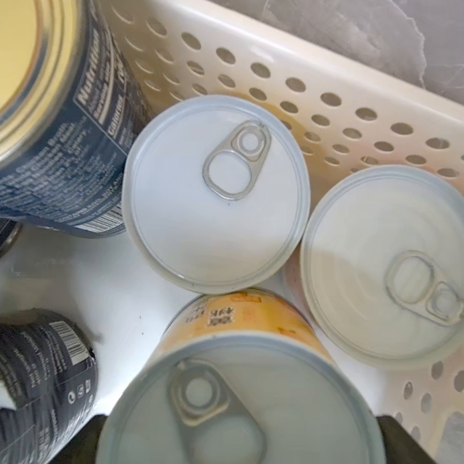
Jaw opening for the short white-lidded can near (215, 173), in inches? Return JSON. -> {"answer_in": 2.9}
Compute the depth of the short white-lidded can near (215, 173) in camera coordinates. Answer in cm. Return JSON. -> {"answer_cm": 13.2}
